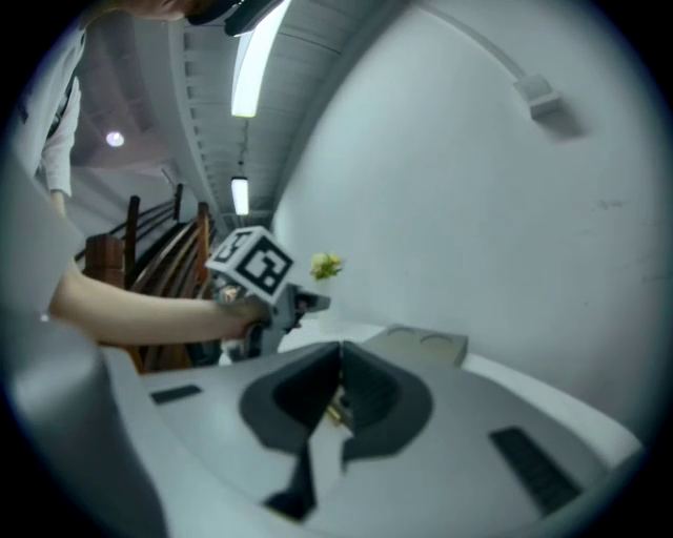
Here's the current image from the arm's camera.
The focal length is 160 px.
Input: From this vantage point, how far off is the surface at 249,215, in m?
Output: ~3.260m
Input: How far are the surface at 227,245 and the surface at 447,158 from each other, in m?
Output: ~0.547m
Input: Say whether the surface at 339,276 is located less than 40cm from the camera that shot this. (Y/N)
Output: N
